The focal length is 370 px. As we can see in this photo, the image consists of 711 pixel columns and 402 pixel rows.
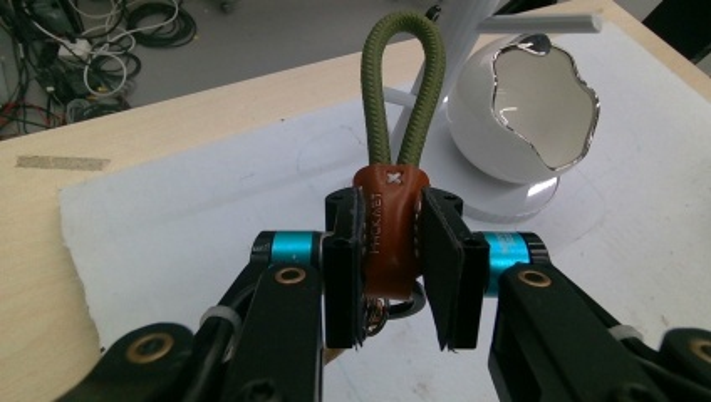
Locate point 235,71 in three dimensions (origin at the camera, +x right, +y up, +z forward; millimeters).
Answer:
(-407, 441, 1231)

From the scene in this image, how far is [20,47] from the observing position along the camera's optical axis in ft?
3.384

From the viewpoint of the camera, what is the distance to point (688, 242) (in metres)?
0.388

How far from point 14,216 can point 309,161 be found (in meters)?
0.235

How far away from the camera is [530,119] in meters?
0.367

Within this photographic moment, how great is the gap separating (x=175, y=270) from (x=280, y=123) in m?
0.165

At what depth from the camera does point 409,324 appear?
284mm

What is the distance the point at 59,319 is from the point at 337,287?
0.906 ft

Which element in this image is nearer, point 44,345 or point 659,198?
point 44,345

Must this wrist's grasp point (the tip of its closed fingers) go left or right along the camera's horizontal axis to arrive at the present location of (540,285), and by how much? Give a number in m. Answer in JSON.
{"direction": "right", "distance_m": 0.026}

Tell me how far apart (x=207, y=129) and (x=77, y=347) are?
20.7cm

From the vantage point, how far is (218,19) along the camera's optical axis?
52.59 inches

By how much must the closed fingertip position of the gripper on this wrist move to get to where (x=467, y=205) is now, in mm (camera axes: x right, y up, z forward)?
(93, 4, 222)

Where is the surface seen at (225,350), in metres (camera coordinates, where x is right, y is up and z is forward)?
(-0.022, -0.025, 0.061)

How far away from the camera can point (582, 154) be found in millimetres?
315

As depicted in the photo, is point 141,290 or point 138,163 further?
point 138,163

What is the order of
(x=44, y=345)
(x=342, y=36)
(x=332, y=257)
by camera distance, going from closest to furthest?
(x=332, y=257) < (x=44, y=345) < (x=342, y=36)

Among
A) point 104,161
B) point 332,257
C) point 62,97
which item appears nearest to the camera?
point 332,257

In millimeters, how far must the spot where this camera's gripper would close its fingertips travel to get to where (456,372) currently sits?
211

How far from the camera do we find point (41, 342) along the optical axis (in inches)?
9.65

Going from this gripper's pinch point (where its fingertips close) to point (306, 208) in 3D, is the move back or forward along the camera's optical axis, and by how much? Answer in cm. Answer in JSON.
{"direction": "forward", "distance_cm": 20.1}

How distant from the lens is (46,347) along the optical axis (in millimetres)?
244

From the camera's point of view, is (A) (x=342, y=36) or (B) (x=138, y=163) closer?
(B) (x=138, y=163)

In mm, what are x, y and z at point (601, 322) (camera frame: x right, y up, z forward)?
(40, -20, 59)

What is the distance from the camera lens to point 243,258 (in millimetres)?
282

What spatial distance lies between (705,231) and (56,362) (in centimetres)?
61.3

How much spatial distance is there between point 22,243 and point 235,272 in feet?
0.532
